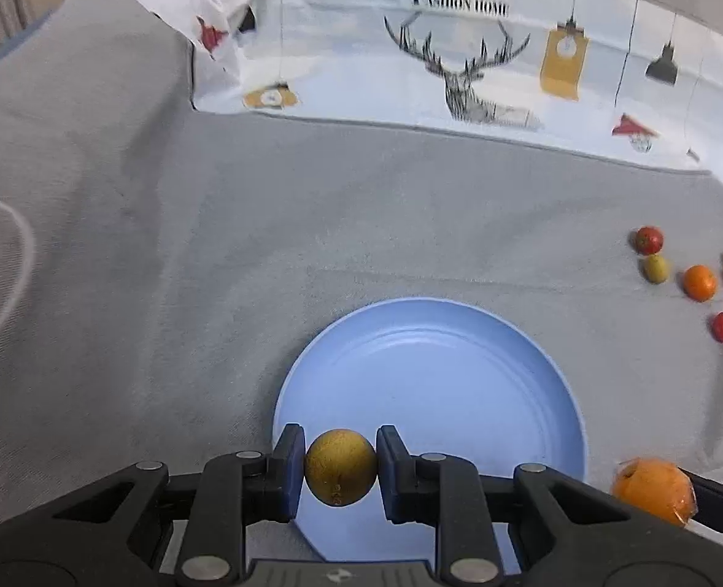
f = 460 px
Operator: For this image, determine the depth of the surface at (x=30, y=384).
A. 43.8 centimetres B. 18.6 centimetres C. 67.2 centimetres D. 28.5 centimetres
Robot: B
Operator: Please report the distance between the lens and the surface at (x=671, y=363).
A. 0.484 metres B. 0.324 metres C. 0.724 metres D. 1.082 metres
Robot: B
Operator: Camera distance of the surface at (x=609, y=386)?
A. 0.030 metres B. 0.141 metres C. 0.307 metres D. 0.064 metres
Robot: C
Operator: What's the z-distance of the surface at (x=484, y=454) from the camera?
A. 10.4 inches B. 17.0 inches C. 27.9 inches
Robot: A
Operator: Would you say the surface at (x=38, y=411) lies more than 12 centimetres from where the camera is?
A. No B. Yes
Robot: B
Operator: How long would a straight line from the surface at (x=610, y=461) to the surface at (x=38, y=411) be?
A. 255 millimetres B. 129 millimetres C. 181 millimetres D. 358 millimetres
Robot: D
